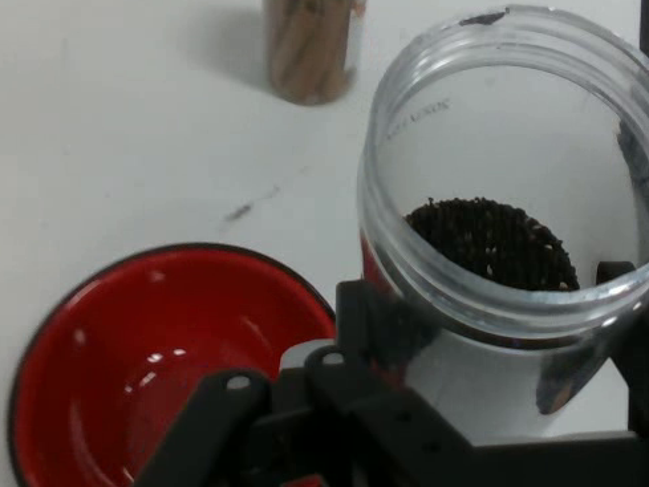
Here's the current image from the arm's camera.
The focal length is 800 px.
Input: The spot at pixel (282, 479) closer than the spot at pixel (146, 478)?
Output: No
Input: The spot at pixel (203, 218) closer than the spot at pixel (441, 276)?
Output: No
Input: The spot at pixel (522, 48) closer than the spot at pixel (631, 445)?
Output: No
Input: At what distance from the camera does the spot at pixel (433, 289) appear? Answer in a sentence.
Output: Seen from the camera, the spot at pixel (433, 289) lies at a depth of 155 mm.
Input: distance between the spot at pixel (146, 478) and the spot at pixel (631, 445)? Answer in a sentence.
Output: In the real scene, the spot at pixel (146, 478) and the spot at pixel (631, 445) are separated by 68 mm, point to point.
